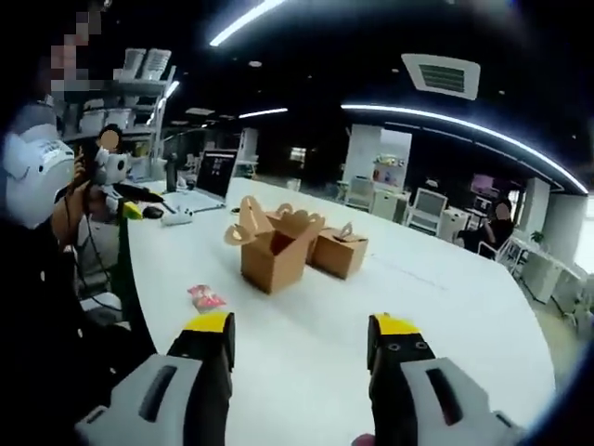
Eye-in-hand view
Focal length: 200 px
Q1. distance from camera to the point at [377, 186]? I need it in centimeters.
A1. approximately 345 cm

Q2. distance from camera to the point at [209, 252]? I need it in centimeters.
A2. approximately 46 cm

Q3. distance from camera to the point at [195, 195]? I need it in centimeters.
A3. approximately 92 cm

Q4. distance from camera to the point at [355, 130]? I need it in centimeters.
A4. approximately 409 cm

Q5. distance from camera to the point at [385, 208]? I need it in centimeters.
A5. approximately 310 cm

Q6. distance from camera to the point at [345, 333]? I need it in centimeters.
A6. approximately 28 cm

